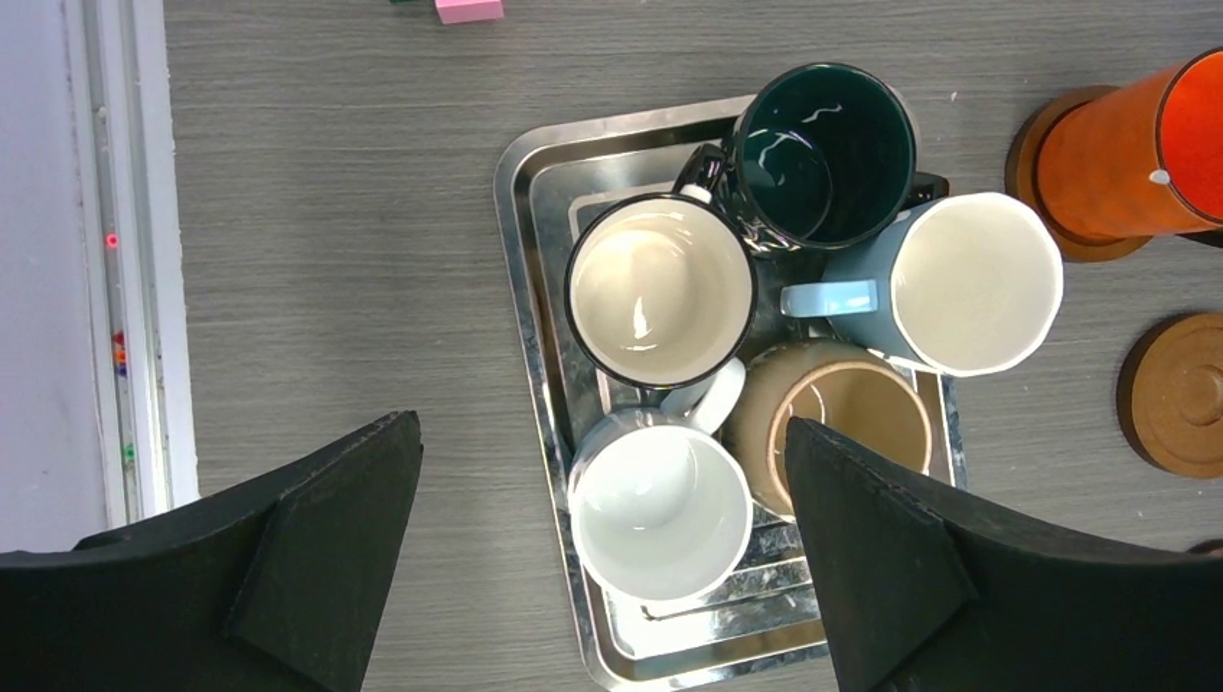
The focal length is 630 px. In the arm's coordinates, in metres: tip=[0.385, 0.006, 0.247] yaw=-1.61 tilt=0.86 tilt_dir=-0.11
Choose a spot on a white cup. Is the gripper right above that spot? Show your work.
White cup: at (659, 496)
Where the gripper would land: (573, 374)
Offset right in the image ≈ 0.053 m
Offset up in the image ≈ -0.074 m
Image right, in the arm's axes = (cos(yaw), sin(yaw)) = (cos(-1.61), sin(-1.61)) = (-0.039, -0.999)
Image up, in the arm's axes = (-sin(yaw), cos(yaw)) = (0.999, -0.039)
Move = offset right · image right + offset up · image up = 0.053 · (-0.039, -0.999) + (-0.074) · (0.999, -0.039) = (-0.076, -0.050) m
New position = tip + move = (0.385, 0.006) + (-0.076, -0.050) = (0.309, -0.044) m
Length of the move = √((-0.076)² + (-0.050)²) = 0.091 m
Lined up (within 0.02 m)? 0.091 ≥ 0.02, so no
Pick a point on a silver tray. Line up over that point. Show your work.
Silver tray: at (574, 166)
Where the gripper would land: (573, 374)
Offset right in the image ≈ 0.001 m
Offset up in the image ≈ 0.124 m
Image right, in the arm's axes = (cos(yaw), sin(yaw)) = (cos(-1.61), sin(-1.61)) = (-0.039, -0.999)
Image up, in the arm's axes = (-sin(yaw), cos(yaw)) = (0.999, -0.039)
Move = offset right · image right + offset up · image up = 0.001 · (-0.039, -0.999) + 0.124 · (0.999, -0.039) = (0.124, -0.006) m
New position = tip + move = (0.385, 0.006) + (0.124, -0.006) = (0.509, 0.000) m
Length of the move = √(0.124² + (-0.006)²) = 0.124 m
Lined up before moving (within 0.02 m)? 0.124 ≥ 0.02, so no
